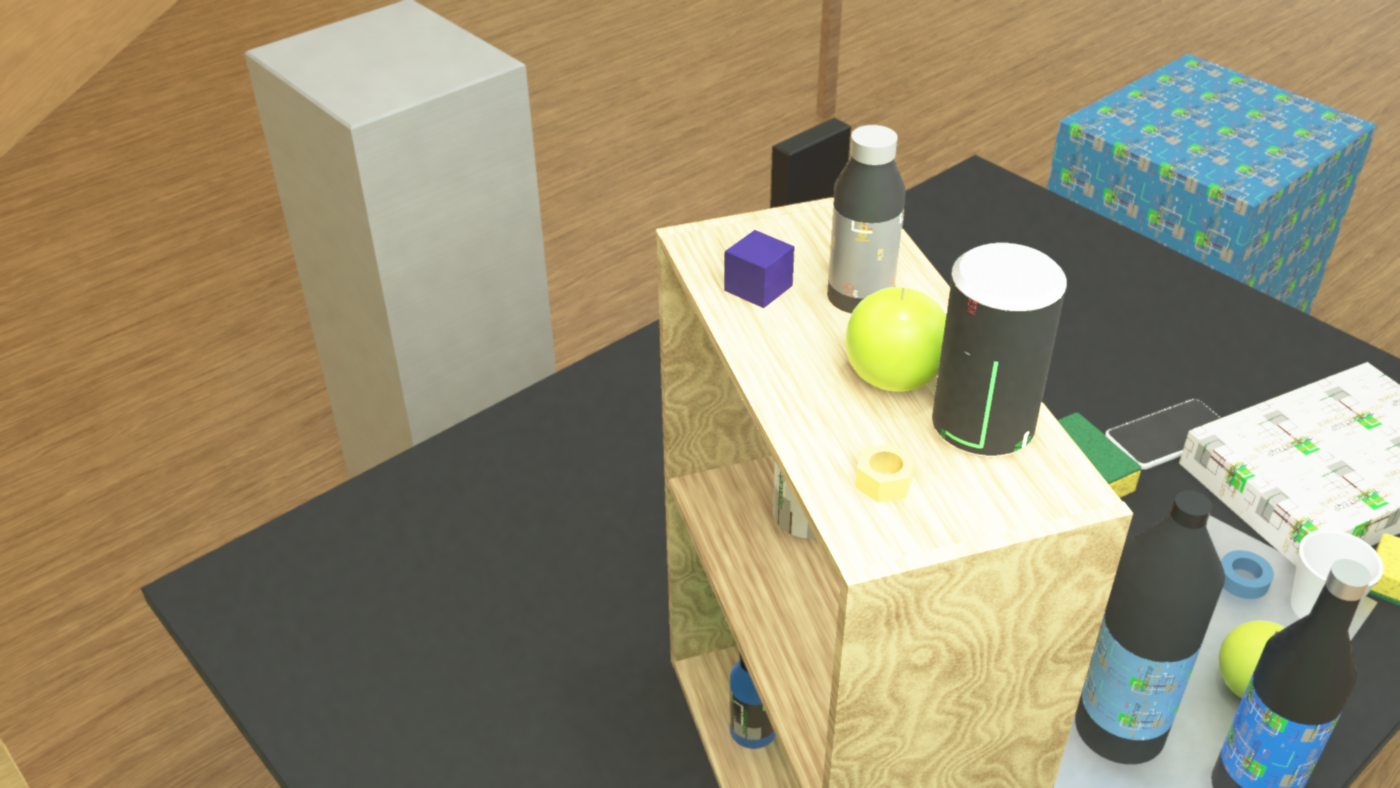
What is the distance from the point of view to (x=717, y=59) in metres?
4.17

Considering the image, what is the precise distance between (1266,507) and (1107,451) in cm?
18.3

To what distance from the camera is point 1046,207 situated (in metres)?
2.04

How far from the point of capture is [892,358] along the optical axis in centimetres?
83.8

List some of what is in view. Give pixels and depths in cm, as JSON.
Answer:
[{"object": "bottle", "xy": [1151, 634], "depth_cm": 115.3}]

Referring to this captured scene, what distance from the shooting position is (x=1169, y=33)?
4296 mm

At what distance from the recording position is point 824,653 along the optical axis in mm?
1038

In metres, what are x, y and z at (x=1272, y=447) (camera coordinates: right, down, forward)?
(0.668, 0.062, 1.537)

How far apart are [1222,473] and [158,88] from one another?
3548 mm

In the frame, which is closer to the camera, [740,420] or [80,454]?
[740,420]

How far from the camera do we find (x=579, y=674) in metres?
1.36

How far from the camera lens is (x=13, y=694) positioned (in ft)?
7.54

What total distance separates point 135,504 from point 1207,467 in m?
2.06

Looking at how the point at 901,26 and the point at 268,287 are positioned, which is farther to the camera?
the point at 901,26

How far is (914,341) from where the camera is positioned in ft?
2.74

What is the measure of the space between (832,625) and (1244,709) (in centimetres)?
40.8

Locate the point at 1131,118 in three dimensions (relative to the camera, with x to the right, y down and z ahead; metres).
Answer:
(0.814, -0.520, 2.484)

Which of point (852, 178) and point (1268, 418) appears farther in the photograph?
point (1268, 418)
